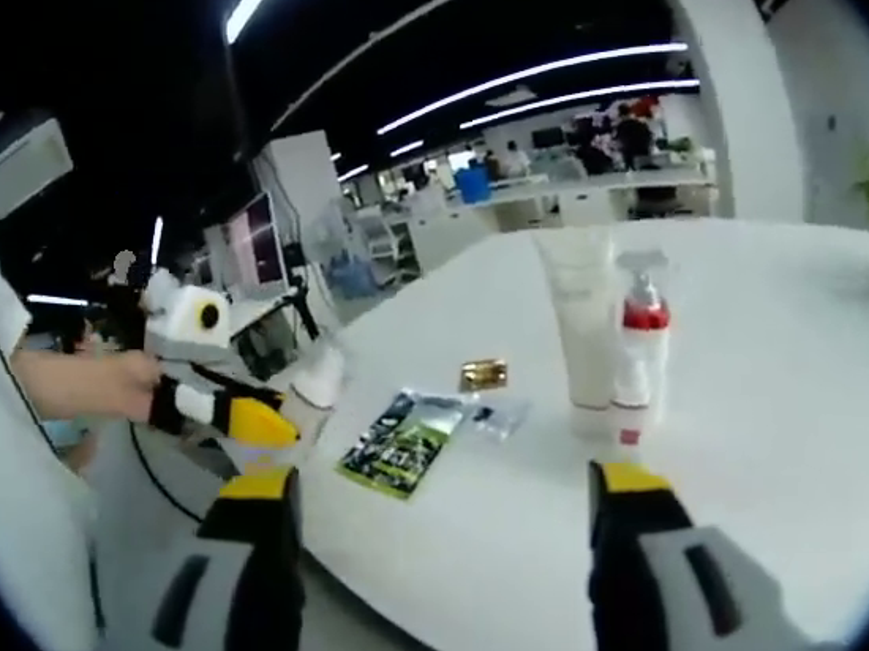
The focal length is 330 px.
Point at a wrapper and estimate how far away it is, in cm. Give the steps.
Pixel: (484, 372)
Edge pixels: (460, 378), (506, 372)
Size in pixels = √((506 − 460)² + (378 − 372)²) = 46 px
True size ≈ 6.3 cm
Depth = focal length × true size ÷ size in pixels = 330 × 6.3 ÷ 46 = 45.2 cm
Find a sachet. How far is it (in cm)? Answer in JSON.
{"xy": [405, 443], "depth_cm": 35.4}
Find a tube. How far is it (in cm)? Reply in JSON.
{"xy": [583, 324], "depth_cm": 24.7}
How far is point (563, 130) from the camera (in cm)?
425.5
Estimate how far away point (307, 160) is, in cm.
426.0
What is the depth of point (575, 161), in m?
3.066
